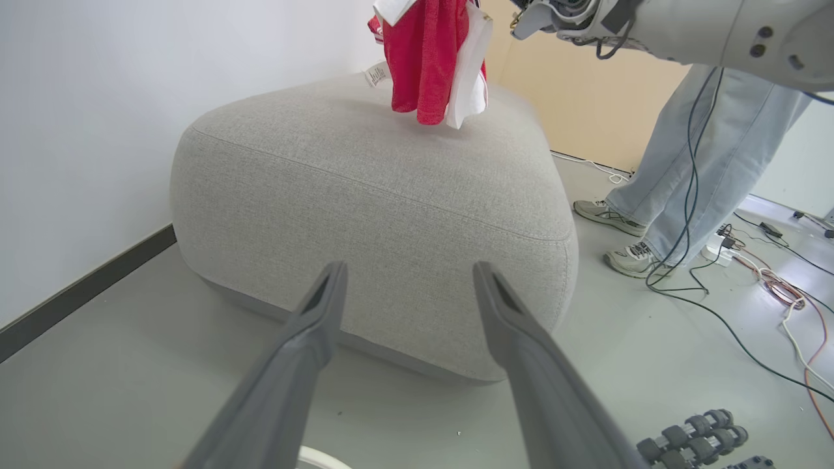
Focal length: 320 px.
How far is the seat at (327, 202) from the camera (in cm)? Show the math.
Actual size ≈ 51.5 cm
Edges: (172, 169), (578, 255)
Apparent size = √((578 - 172)² + (255 - 169)²) = 415 px
Depth = focal length × actual size / apparent size = 320 × 51.5 / 415 = 39.7 cm
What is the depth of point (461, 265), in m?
0.352
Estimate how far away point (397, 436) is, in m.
0.456
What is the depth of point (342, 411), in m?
0.467
